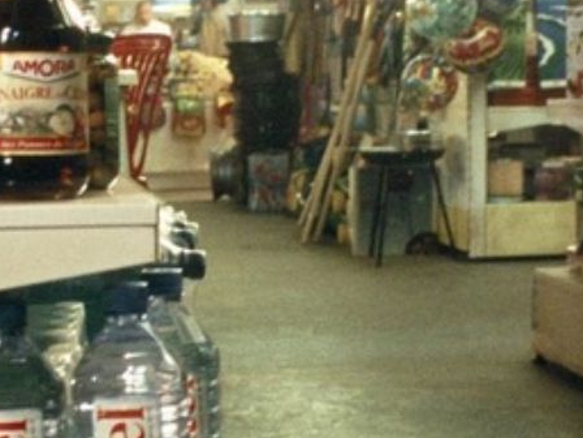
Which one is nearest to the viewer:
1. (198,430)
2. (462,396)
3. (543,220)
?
(198,430)

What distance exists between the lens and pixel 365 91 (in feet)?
29.3

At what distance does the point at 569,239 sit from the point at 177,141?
23.4 feet

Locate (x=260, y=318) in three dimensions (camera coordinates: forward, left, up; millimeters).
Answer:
(5941, 126, -403)

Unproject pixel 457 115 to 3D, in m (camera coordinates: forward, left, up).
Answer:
(7.96, -0.89, 0.56)

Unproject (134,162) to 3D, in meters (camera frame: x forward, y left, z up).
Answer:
(3.80, 0.41, 0.15)

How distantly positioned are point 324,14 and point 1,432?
9471 mm

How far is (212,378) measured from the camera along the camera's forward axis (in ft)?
4.87

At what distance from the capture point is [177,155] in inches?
572

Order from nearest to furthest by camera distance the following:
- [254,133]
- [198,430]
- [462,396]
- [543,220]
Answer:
[198,430], [462,396], [543,220], [254,133]

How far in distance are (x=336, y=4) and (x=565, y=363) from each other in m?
5.41

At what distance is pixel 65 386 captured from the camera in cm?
124

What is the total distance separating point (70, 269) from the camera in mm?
1165

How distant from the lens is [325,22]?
10.4 m

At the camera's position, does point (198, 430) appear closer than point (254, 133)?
Yes

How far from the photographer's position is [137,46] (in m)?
3.85

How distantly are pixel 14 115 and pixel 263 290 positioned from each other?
18.4ft

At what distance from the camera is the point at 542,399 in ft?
14.6

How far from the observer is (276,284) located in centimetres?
693

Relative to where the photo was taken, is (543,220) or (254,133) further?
(254,133)

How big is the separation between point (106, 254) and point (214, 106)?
1306 centimetres

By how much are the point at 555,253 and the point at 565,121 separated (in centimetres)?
293
